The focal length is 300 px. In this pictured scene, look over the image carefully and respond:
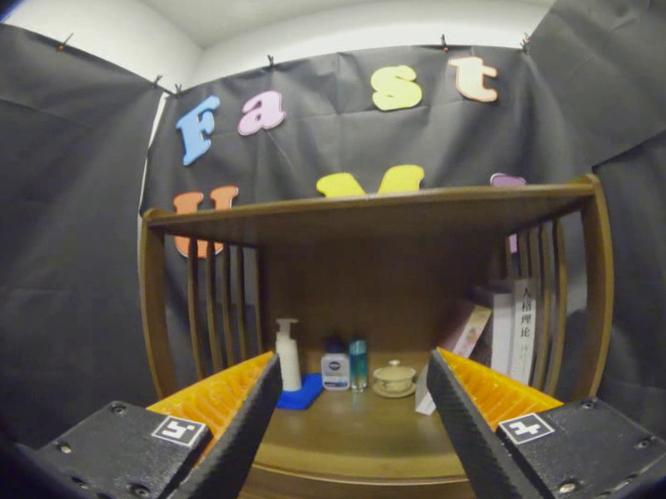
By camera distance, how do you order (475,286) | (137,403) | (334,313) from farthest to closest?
1. (137,403)
2. (334,313)
3. (475,286)

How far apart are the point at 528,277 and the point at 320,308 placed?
1.369 feet

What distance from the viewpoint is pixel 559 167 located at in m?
0.781

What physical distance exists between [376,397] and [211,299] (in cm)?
38.3

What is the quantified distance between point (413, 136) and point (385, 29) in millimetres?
1270

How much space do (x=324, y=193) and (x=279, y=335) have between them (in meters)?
0.547

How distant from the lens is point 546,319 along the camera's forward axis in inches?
13.41

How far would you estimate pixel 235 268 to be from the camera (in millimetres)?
594

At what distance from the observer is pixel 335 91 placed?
40.07 inches

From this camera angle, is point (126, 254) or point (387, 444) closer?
point (387, 444)

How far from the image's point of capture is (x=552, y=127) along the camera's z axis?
0.794m

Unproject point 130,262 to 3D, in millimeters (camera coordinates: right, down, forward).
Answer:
(-833, 67, 1044)

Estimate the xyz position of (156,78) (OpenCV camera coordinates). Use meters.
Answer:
(-0.968, -1.037, 1.155)

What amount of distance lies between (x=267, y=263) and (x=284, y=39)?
2022mm

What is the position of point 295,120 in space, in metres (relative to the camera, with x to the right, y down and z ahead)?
(-0.145, -0.544, 1.019)

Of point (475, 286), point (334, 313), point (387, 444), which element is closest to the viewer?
point (387, 444)

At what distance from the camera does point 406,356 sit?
585 mm

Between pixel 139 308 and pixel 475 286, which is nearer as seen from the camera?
pixel 475 286

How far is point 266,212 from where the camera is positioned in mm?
306

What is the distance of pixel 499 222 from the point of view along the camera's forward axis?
0.388 m

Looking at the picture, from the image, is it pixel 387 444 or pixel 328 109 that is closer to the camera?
pixel 387 444

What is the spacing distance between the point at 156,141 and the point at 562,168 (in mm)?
1688

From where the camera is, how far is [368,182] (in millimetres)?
920
